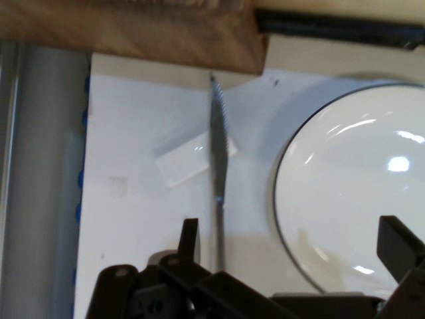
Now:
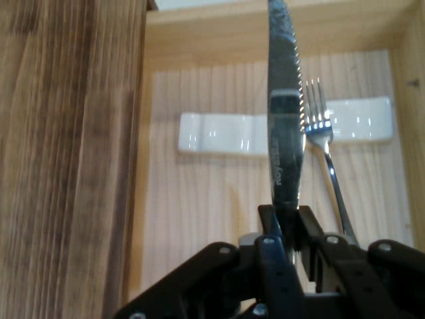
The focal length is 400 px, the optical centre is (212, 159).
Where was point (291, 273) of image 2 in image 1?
on the gripper
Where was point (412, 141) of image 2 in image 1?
out of view
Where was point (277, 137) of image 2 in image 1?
moved
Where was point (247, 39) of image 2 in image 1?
out of view
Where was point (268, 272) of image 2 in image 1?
on the gripper
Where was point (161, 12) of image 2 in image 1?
out of view
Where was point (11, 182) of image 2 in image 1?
out of view
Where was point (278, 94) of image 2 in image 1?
moved
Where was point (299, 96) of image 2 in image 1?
moved
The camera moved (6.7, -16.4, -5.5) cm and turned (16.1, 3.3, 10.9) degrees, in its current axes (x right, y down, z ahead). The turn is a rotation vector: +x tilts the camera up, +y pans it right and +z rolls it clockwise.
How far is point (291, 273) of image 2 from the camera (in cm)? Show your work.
Same point in image 1: it moves with the camera, so can't triangulate
Depth by eye: about 11.1 cm
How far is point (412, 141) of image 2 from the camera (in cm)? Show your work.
Same point in image 1: out of view, so can't triangulate
Depth by eye: about 40.4 cm
